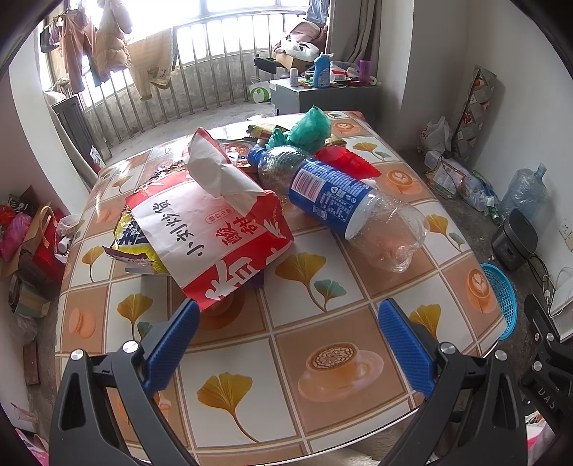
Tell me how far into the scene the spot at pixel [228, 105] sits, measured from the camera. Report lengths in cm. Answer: The depth is 193 centimetres.
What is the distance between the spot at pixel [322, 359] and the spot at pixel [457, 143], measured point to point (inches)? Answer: 65 inches or so.
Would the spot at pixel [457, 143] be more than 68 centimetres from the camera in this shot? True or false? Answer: true
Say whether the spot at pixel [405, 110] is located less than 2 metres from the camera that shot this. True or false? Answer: true
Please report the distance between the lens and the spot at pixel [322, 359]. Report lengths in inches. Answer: It's about 7 inches away.
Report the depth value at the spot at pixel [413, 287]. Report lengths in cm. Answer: 21 centimetres, roughly.
